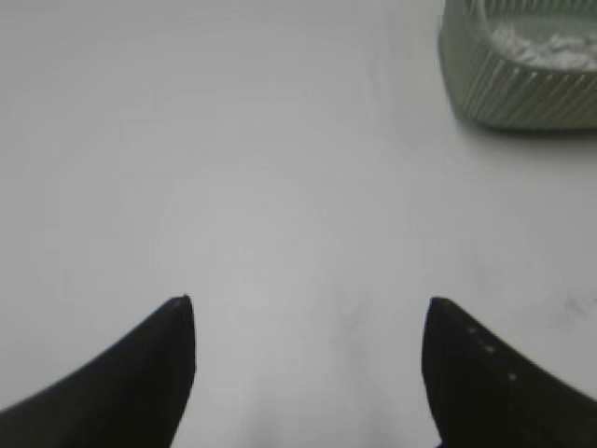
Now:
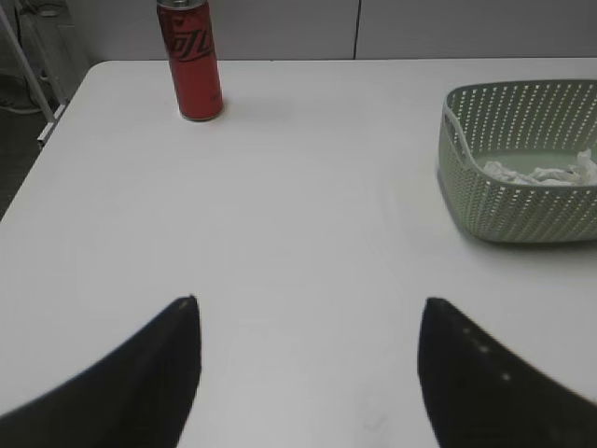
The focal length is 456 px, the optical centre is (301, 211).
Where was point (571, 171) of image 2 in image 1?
[590, 41]
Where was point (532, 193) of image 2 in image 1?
[548, 77]
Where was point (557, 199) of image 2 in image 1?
[575, 83]
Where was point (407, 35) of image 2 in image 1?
out of view
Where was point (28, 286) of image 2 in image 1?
out of view
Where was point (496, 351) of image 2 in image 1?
on the gripper
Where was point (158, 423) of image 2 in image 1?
on the gripper
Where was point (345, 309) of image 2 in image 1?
[325, 200]
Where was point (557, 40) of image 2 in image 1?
out of view
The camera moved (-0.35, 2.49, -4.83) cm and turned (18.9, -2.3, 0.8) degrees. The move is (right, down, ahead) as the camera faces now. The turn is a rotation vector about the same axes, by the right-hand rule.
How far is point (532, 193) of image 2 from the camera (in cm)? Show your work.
Same point in image 1: (548, 77)
Lens distortion: small
Corrected for the turn = (548, 77) rotated by (-18.9, 2.3, -0.8) degrees = (561, 226)
Disparity in y = 226 − 193 = 33 px
Pixels from centre = 226 − 211 = 15 px
Depth = (focal length × move down − pixels from centre × move ahead) / disparity = (456 × 2.49 − 15 × (-4.83)) / 33 = (1135.44 − (-72.45)) / 33 = 1207.89 / 33 = 36.6 cm
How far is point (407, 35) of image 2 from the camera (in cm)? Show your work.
Same point in image 1: out of view, so can't triangulate
Estimated depth ≈ 66.2 cm
